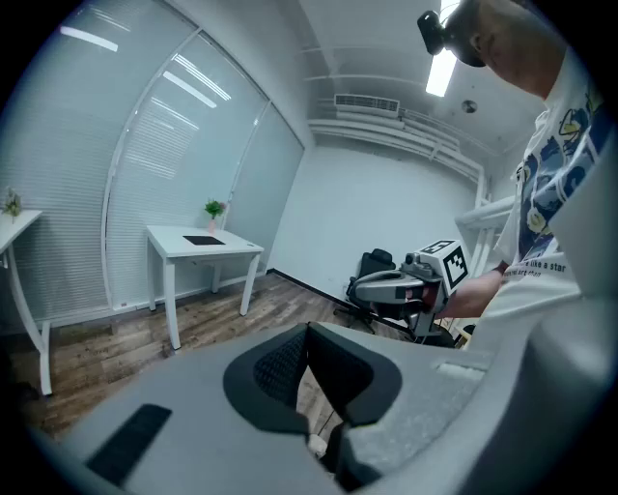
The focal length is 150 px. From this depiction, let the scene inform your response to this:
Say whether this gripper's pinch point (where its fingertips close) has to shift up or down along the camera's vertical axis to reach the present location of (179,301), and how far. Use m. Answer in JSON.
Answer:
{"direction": "down", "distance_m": 0.520}

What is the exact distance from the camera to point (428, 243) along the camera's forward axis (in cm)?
206.4

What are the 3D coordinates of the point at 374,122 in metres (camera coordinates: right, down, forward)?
(0.991, -1.906, 1.725)

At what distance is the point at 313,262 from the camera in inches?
103.04

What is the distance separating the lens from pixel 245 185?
1604 mm

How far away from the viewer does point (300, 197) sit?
2.63 meters

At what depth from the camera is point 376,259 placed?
2191 millimetres

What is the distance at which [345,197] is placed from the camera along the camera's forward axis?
243.0cm

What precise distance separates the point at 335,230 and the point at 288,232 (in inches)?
34.61

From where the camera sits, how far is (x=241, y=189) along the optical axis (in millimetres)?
1573

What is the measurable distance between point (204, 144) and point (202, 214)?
655 millimetres

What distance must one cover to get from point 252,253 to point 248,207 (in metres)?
0.85

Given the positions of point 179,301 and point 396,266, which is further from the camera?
point 396,266

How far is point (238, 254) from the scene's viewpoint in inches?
42.69

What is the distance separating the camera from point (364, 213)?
235.3cm

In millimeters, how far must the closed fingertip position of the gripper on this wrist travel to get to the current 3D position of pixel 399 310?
145

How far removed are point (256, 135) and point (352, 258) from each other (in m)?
2.27

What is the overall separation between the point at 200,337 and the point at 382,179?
3.21m

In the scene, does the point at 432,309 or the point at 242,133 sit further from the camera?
the point at 242,133

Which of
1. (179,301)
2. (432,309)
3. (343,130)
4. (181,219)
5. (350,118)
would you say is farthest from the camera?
(343,130)

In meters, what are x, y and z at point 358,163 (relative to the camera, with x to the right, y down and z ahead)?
(0.892, -1.498, 2.360)

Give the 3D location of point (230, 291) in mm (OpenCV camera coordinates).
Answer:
(-1053, 599, 1763)

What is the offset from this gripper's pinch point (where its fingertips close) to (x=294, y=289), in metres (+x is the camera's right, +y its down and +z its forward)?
(-0.277, 0.702, 2.387)

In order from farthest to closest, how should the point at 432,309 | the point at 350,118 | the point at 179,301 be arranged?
the point at 350,118
the point at 179,301
the point at 432,309

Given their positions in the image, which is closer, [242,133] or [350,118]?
[242,133]

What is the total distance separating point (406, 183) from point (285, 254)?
8.353 ft

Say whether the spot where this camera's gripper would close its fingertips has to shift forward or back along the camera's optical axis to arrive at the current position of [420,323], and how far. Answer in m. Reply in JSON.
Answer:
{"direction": "forward", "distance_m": 0.059}
